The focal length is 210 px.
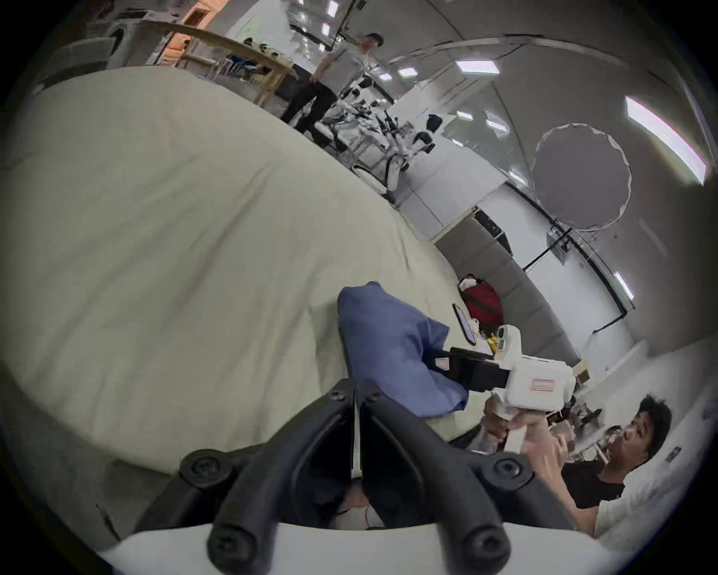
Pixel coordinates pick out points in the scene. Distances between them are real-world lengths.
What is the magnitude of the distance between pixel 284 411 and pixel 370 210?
67.6 centimetres

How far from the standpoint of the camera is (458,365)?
0.837 feet

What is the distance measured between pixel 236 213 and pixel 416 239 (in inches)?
36.07

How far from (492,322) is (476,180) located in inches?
105.03

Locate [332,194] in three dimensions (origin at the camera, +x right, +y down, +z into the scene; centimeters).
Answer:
(-6.9, -24.1, 51.1)

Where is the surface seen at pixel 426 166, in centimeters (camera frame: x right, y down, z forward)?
(117.4, -213.3, 323.0)

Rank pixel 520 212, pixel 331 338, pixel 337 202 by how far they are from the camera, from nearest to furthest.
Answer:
pixel 331 338, pixel 337 202, pixel 520 212

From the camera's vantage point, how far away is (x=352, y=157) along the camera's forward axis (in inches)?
165.17

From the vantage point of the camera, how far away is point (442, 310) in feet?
1.924

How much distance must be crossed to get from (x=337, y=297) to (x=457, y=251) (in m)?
1.218

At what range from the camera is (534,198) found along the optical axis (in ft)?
17.135

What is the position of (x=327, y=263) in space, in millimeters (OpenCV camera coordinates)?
(-44, -34, 294)

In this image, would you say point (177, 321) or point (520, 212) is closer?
point (177, 321)

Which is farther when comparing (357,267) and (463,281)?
(463,281)

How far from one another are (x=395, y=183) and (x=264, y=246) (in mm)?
2751

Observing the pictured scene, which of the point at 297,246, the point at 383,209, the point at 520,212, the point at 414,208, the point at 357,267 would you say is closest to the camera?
the point at 297,246

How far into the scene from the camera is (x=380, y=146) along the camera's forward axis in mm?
3435

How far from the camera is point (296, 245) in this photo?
26.6 centimetres

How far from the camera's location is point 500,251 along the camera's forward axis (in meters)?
1.032

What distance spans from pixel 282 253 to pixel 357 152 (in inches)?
185.31

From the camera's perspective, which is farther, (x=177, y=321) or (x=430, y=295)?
(x=430, y=295)

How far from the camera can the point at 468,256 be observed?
1.184m

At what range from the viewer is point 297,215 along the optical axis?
316mm
